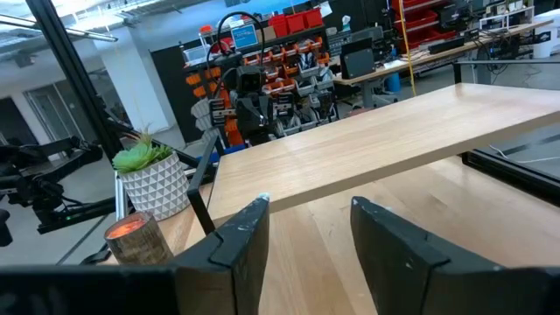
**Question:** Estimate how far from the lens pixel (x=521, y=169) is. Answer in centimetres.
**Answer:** 41.1 centimetres.

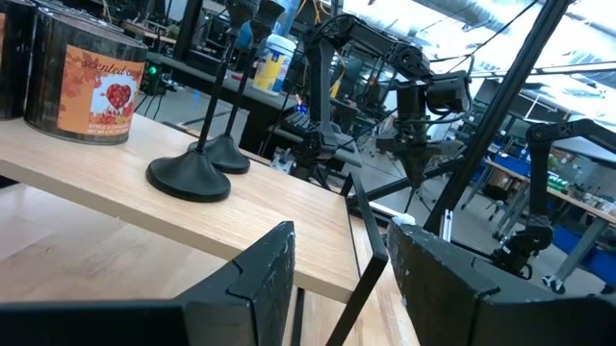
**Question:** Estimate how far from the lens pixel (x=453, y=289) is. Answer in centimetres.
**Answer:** 6.6 centimetres.

